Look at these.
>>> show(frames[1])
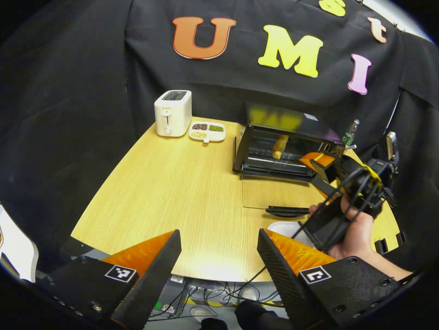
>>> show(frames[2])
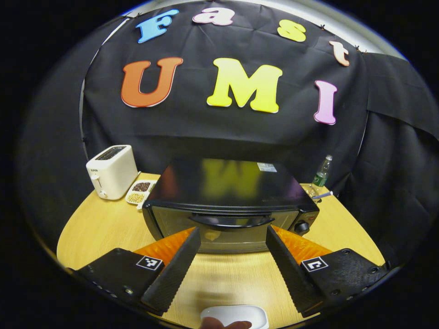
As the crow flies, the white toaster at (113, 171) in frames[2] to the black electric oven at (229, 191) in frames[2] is 408 mm.
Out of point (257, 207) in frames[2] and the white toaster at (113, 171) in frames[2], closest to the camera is point (257, 207) in frames[2].
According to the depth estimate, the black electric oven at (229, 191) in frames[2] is 255 mm from the camera.
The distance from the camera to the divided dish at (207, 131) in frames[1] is 718 mm.
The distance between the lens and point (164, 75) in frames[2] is 536 mm.
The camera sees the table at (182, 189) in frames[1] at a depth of 474 mm.
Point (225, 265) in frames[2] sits 263 mm from the camera.
